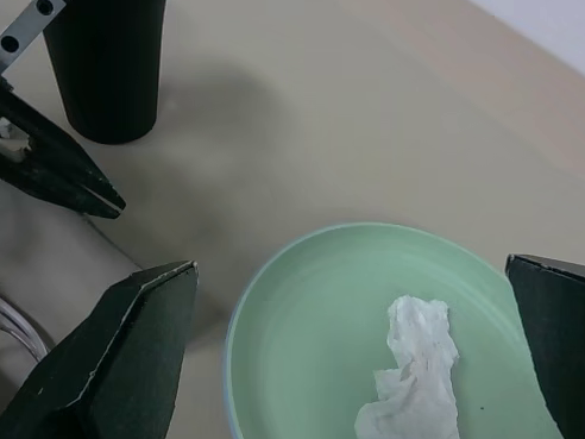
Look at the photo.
Operator: Looking at this photo, what's the depth of the spot at pixel 36,162? (in inches)
Robot: 8 in
Operator: Can you tell how far the crumpled white tissue at 410,384 is from the camera? (in inches)
Robot: 10 in
Operator: How far does the spot at pixel 14,349 lie from the point of view of this shot? (in inches)
Robot: 8 in
Operator: Pick the nearer of the spot at pixel 71,378 and the spot at pixel 428,96.
Robot: The spot at pixel 71,378
Operator: Distance between the crumpled white tissue at 410,384 and the spot at pixel 547,105 please
(in inches)
Robot: 15 in
Operator: Estimate how far from the lens the spot at pixel 547,105 is. (in inches)
Robot: 19 in
Operator: What is the direct line distance between the spot at pixel 428,96 and the spot at pixel 36,162? (in inches)
Robot: 13 in
Operator: Which would the camera see as farther away: the spot at pixel 36,10 or the spot at pixel 436,173?
Robot: The spot at pixel 436,173
